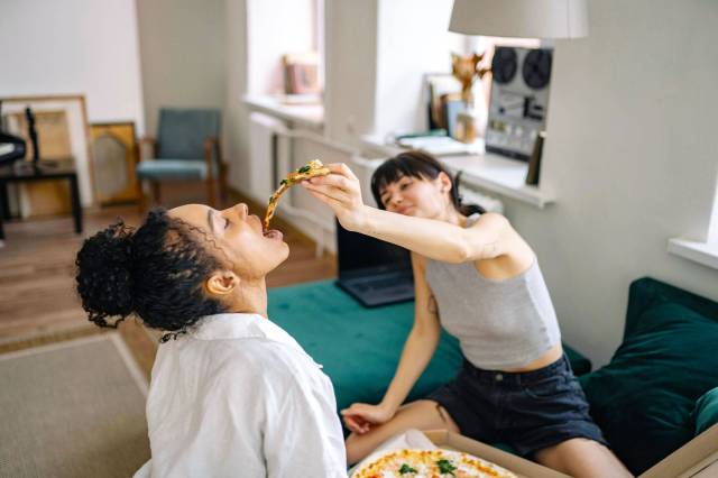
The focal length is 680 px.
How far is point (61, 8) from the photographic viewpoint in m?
5.04

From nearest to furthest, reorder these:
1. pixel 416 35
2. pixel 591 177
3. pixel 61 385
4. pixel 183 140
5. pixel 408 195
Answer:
pixel 408 195 → pixel 591 177 → pixel 61 385 → pixel 416 35 → pixel 183 140

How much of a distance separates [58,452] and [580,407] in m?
1.82

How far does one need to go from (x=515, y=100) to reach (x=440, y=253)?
72.9 inches

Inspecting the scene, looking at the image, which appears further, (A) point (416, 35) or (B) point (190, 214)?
(A) point (416, 35)

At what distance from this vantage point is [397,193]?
71.9 inches

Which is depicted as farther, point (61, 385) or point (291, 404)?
point (61, 385)

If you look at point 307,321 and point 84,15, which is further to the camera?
point 84,15

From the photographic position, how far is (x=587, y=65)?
7.58 feet

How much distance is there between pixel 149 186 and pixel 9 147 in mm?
1716

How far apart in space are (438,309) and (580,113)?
906 millimetres

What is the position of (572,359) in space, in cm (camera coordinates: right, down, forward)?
(73, 41, 230)

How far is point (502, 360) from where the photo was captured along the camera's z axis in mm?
1852

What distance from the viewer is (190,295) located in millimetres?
1174

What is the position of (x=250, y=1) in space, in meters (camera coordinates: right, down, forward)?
(-0.83, -1.82, 5.19)

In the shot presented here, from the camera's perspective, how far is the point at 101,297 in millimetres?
1139

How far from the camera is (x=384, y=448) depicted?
5.52ft

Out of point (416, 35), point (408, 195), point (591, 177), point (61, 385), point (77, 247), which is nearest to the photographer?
point (408, 195)

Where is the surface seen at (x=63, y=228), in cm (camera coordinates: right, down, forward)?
(-217, -8, 498)

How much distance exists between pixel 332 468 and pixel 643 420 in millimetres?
979

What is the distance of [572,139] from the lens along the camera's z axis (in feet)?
7.97

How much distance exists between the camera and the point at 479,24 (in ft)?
5.70

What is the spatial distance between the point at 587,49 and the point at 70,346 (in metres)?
2.61
